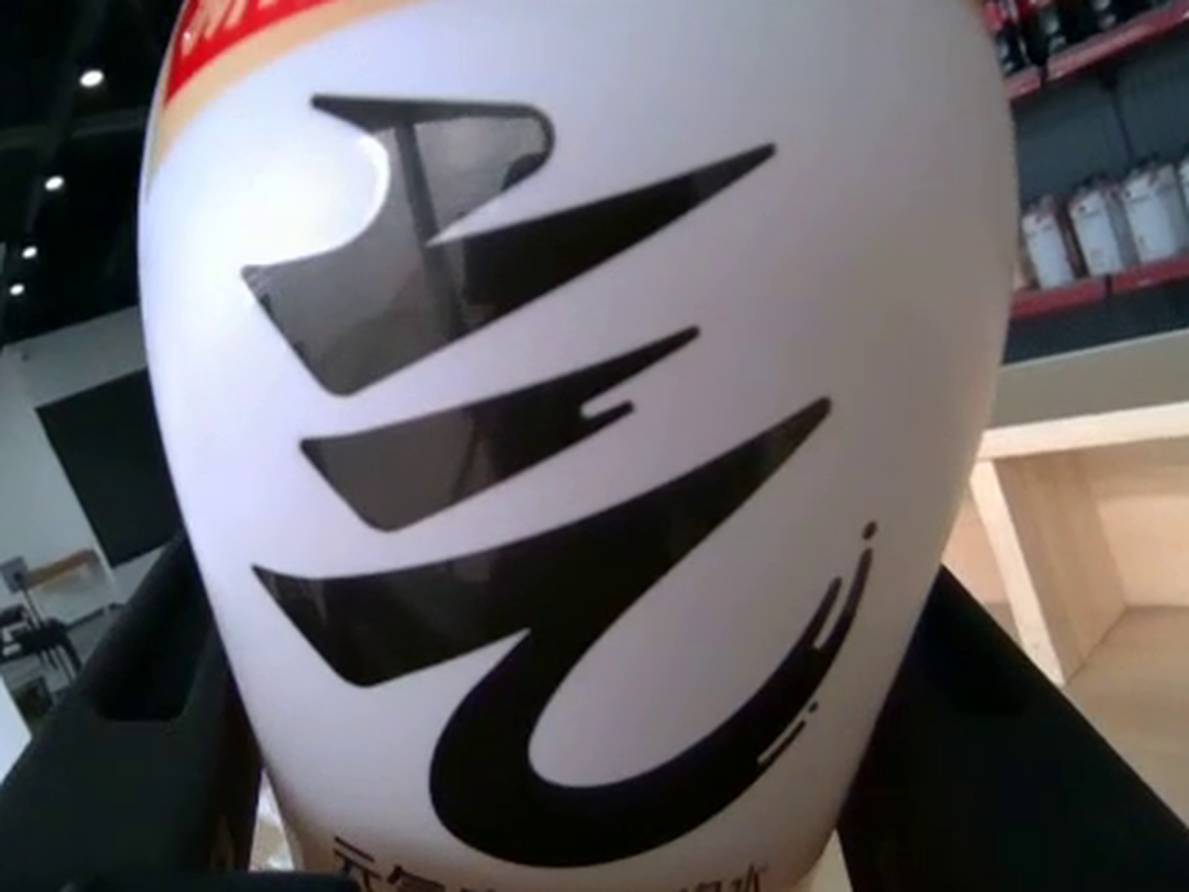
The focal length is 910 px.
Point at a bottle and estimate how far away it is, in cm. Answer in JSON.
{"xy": [582, 458], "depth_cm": 5.8}
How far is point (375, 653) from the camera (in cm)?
6.7
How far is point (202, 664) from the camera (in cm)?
8.6
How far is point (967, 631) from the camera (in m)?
0.090
